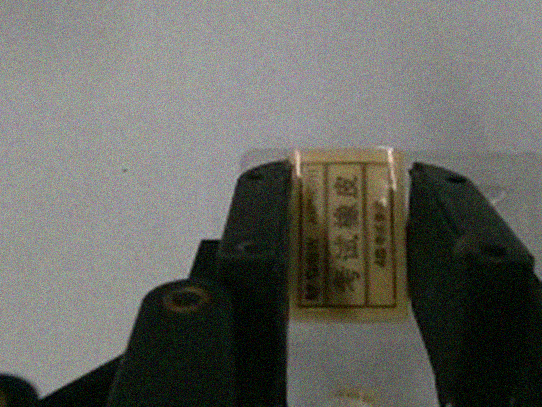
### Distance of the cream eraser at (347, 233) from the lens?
8.8 centimeters.

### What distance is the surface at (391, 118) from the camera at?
15.7 centimeters.

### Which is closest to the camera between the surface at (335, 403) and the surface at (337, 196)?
The surface at (337, 196).

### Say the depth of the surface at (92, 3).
17.4 centimeters.

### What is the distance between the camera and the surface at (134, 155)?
15.9 centimeters.

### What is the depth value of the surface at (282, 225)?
7.8 centimeters.

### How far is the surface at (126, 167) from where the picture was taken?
15.8 centimeters.

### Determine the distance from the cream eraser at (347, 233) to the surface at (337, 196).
0.6 centimeters.

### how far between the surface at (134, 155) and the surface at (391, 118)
7.3 centimeters.

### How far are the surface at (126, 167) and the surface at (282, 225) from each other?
9.1 centimeters.

